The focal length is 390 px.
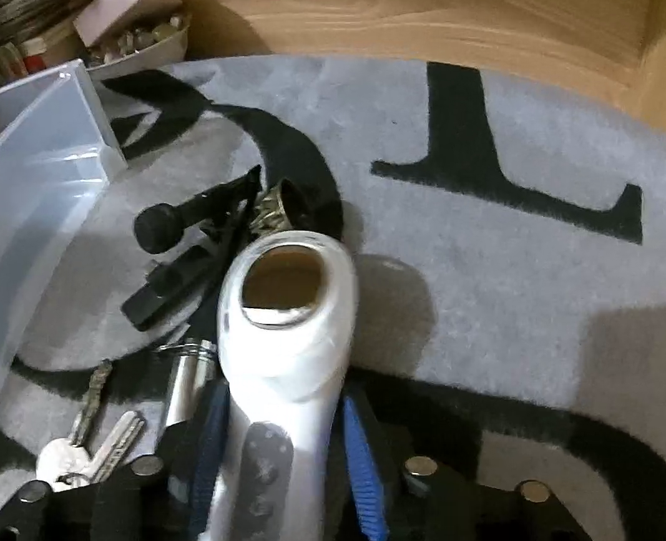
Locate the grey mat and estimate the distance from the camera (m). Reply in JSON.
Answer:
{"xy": [508, 286], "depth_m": 0.152}

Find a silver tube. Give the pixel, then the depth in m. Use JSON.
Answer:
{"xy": [183, 385], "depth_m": 0.110}

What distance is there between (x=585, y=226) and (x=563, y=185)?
3.1 centimetres

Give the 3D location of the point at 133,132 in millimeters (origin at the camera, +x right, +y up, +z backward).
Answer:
(-134, 99, -229)

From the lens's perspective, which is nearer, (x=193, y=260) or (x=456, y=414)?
(x=456, y=414)

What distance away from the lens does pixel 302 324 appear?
0.103m

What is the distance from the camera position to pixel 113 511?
0.054 m

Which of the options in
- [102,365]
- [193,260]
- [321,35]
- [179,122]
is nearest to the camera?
[102,365]

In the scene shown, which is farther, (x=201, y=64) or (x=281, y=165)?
(x=201, y=64)

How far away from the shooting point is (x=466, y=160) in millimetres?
199

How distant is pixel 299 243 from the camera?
0.119 metres

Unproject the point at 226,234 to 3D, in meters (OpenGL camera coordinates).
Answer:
(-0.044, 0.015, -0.155)

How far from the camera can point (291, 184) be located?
153 mm

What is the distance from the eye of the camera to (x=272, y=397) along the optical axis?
100mm

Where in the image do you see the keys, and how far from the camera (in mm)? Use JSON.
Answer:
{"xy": [79, 455], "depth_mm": 106}

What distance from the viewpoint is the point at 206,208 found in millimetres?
152

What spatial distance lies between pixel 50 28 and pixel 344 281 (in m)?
0.337

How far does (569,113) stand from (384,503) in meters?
0.279

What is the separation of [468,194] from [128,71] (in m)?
0.268

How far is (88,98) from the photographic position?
159mm
